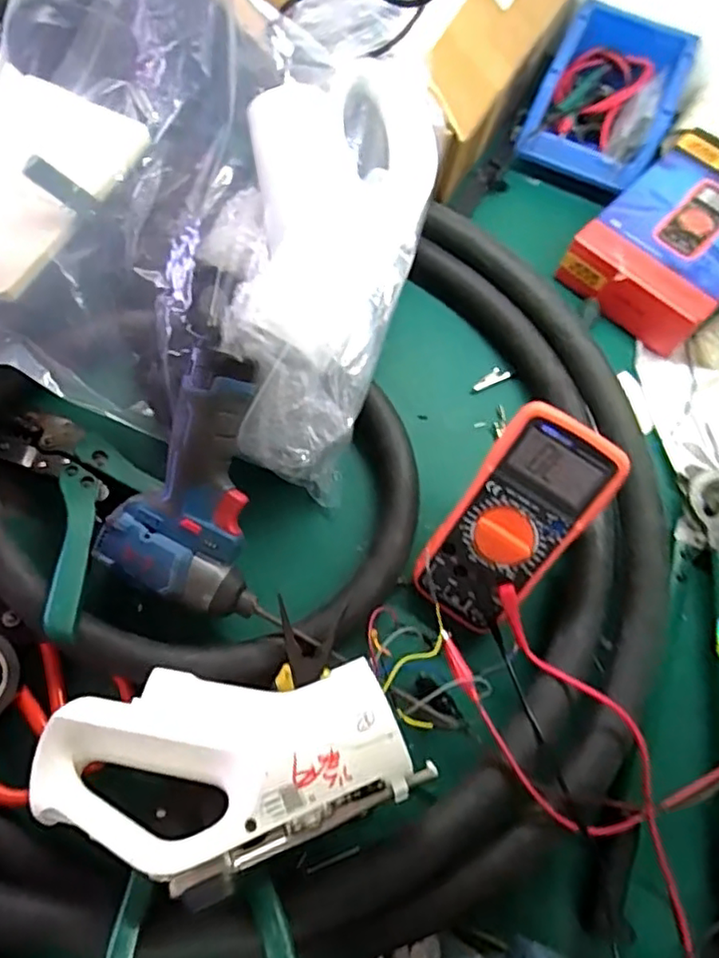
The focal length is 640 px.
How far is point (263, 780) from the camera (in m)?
0.358
